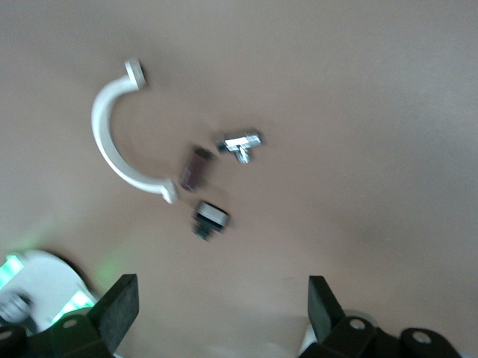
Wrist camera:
(1) Homework: in the wrist camera image, how far above or below the gripper axis is the white curved clip near column 104, row 136?
A) up 105 mm B) down 105 mm
Solution: A)
(2) alignment move for the silver fitting near column 239, row 142?
A) right 7 mm, up 94 mm B) right 7 mm, down 94 mm
Solution: A)
(3) Compared with the jaws, is the white curved clip near column 104, row 136 on the left or the right?
A) right B) left
Solution: B)
(4) I'd like the distance from the camera to the silver fitting near column 239, row 142.
A) 677 mm B) 377 mm
Solution: B)
